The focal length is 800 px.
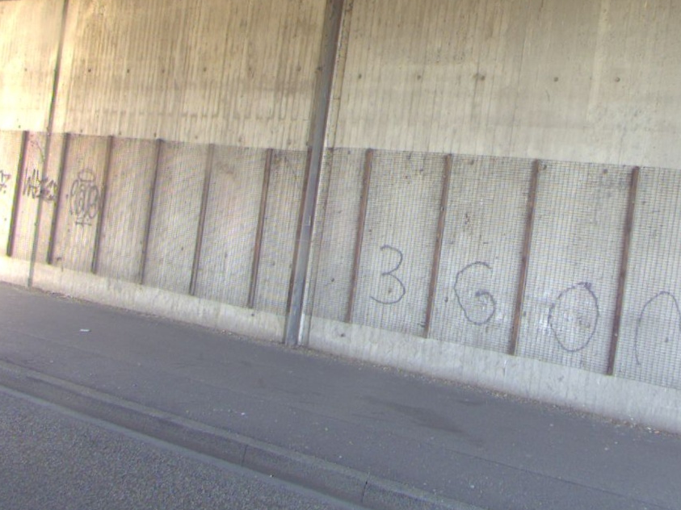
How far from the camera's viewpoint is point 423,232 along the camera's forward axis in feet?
29.7

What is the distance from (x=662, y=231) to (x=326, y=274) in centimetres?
400

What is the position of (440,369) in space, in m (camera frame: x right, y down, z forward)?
(1.12, 1.23, 8.78)

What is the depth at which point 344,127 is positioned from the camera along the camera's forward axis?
32.0 ft

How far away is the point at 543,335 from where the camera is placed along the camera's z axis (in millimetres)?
8129

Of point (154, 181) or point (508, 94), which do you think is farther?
point (154, 181)

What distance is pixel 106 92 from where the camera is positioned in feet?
40.8

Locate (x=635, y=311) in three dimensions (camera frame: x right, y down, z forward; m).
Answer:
(2.89, 0.53, 7.61)

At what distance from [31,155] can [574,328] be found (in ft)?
30.9

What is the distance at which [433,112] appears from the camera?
9.04m

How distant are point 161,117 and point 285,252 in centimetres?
301

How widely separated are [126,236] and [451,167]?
539 cm

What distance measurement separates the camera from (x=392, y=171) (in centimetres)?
932

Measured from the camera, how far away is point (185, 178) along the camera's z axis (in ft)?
37.1

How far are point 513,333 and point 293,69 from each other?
4.39 m

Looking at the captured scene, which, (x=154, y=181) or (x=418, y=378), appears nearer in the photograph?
(x=418, y=378)

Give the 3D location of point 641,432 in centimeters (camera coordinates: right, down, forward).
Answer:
(281, 160, 726)

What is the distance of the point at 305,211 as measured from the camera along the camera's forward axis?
987 centimetres

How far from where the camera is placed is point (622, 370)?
7641mm

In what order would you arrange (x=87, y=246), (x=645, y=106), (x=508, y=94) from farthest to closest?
(x=87, y=246) > (x=508, y=94) > (x=645, y=106)

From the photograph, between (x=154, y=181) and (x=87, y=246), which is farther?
(x=87, y=246)

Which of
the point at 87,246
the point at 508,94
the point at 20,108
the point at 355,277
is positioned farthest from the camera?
the point at 20,108

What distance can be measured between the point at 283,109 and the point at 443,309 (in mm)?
3389
